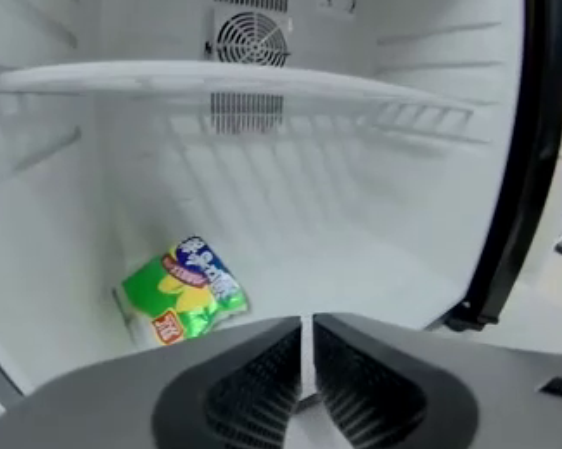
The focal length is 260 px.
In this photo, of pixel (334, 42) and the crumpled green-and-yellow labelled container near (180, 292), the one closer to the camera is the crumpled green-and-yellow labelled container near (180, 292).
